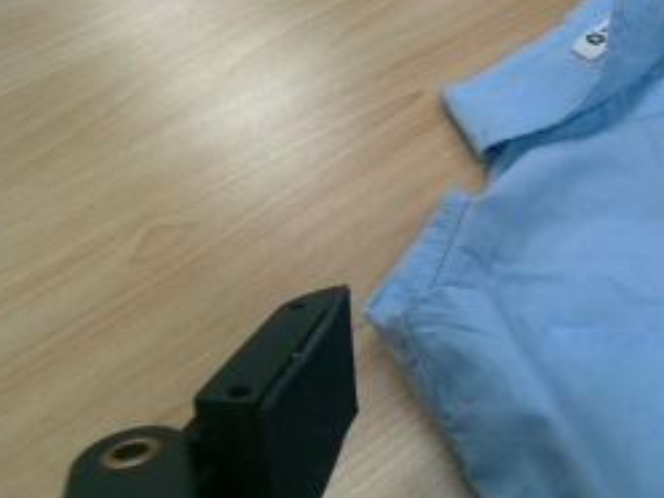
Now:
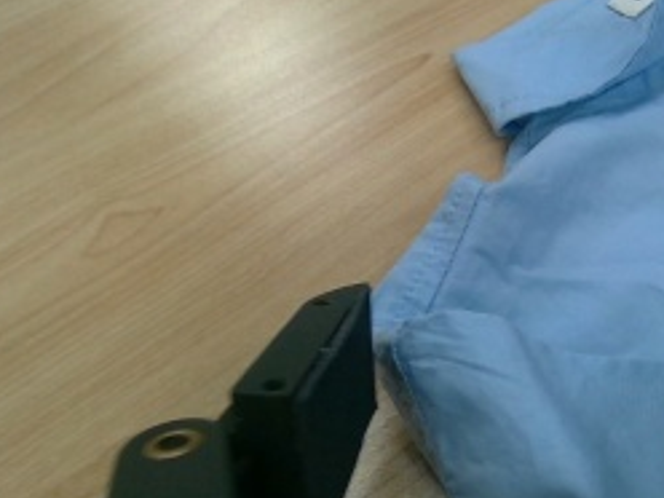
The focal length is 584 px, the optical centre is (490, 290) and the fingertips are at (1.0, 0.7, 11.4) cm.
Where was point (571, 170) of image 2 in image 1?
[541, 185]
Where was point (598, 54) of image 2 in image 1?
[563, 91]
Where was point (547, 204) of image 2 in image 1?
[522, 213]
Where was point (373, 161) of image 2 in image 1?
[375, 182]
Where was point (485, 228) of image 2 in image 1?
[472, 232]
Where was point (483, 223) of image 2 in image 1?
[469, 228]
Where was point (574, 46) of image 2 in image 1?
[543, 84]
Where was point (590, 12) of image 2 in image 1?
[556, 55]
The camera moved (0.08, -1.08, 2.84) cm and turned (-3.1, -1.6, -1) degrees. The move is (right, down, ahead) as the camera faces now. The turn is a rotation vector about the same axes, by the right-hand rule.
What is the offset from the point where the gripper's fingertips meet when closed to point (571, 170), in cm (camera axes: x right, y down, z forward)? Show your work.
In image 1: (541, 185)
Lens distortion: small
Corrected for the turn = (541, 185) rotated by (3.1, 1.6, 1) degrees = (560, 153)
Parallax in y = 153 - 170 = -17 px
Pixels from centre = 153 - 290 = -137 px
Depth = (focal length × move down - pixels from centre × move ahead) / parallax = (584 × (-1.08) - (-137) × 2.84) / (-17) = (-630.72 - (-389.08)) / (-17) = -241.64 / (-17) = 14.2 cm
Right of the camera = (x - centre x) × depth / focal length = (571 - 490) × 14.2 / 584 = 2.0 cm
Down from the camera = (y - centre y) × depth / focal length = (170 - 290) × 14.2 / 584 = -2.9 cm
Offset = (right, down, depth) - fingertips = (2.0, -2.9, 14.2) - (1.0, 0.7, 11.4) = (1.0, -3.6, 2.8) cm
Between the fingers? no
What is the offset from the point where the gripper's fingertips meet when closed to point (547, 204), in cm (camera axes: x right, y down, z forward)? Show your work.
In image 1: (522, 213)
Lens distortion: small
Corrected for the turn = (522, 213) rotated by (3.1, 1.6, 1) degrees = (540, 181)
Parallax in y = 181 - 204 = -23 px
Pixels from centre = 181 - 290 = -109 px
Depth = (focal length × move down - pixels from centre × move ahead) / parallax = (584 × (-1.08) - (-109) × 2.84) / (-23) = (-630.72 - (-309.56)) / (-23) = -321.16 / (-23) = 14.0 cm
Right of the camera = (x - centre x) × depth / focal length = (547 - 490) × 14.0 / 584 = 1.4 cm
Down from the camera = (y - centre y) × depth / focal length = (204 - 290) × 14.0 / 584 = -2.1 cm
Offset = (right, down, depth) - fingertips = (1.4, -2.1, 14.0) - (1.0, 0.7, 11.4) = (0.4, -2.8, 2.6) cm
Between the fingers? no
